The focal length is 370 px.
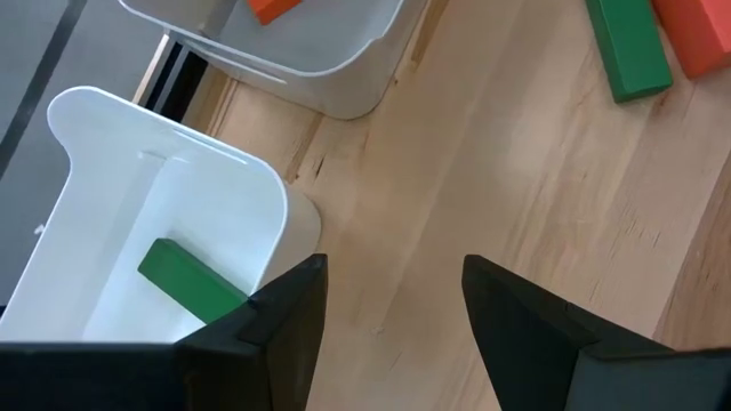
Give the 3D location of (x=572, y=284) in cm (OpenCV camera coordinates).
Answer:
(11.1, 4.1, 19.9)

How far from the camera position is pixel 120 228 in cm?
24.1

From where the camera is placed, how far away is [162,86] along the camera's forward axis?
241mm

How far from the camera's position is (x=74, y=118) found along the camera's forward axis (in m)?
0.18

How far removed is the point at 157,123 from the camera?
195 millimetres

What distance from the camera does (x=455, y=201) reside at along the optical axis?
21.5 centimetres

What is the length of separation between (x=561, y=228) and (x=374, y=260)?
10.6cm

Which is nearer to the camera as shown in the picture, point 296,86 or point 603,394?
point 603,394

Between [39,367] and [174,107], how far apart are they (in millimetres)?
250

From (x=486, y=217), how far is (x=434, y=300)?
5.6 cm

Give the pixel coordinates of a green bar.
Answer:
(187, 280)

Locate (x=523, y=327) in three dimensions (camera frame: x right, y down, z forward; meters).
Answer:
(0.032, 0.024, 0.075)

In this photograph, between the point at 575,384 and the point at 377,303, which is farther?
the point at 377,303

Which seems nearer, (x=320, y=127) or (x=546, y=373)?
(x=546, y=373)

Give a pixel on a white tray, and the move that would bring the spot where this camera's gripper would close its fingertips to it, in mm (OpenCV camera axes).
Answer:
(149, 206), offset (-158, -21, 139)

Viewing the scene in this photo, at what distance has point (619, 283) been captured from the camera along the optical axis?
7.70 inches

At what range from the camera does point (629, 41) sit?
20.0 centimetres

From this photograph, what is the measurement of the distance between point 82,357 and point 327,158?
20.5cm

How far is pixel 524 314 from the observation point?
0.07 m
